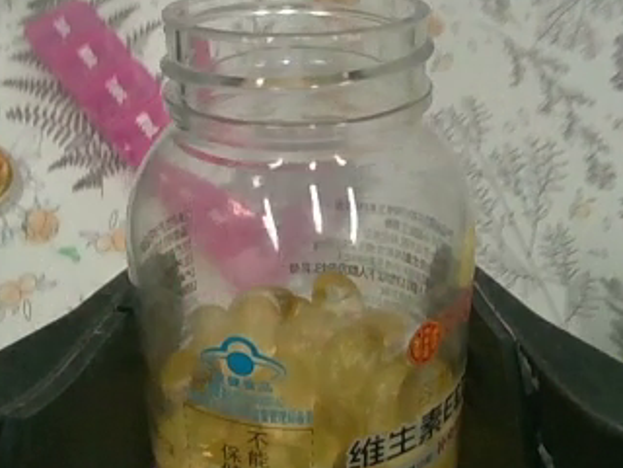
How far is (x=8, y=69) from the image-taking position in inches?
17.16

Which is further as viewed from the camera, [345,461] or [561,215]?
[561,215]

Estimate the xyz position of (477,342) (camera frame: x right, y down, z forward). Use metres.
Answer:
(0.025, 0.016, 0.114)

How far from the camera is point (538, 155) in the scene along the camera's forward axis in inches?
16.74

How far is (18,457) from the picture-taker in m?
0.07

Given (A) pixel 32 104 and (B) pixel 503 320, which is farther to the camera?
(A) pixel 32 104

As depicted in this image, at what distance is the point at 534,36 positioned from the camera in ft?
1.51

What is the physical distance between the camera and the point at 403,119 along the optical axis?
0.313ft

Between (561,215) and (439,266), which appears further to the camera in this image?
(561,215)

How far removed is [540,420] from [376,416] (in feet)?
0.08

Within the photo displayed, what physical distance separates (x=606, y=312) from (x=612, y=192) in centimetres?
7.1

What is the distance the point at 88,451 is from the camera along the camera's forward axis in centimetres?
9.5

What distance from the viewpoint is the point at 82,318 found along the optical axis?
4.30 inches

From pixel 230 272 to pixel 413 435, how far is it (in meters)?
0.03

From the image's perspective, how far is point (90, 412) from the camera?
9.6cm

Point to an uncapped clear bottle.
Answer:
[298,322]

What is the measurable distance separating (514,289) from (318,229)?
1.038 feet

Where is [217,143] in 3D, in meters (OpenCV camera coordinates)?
(-0.012, -0.011, 0.094)
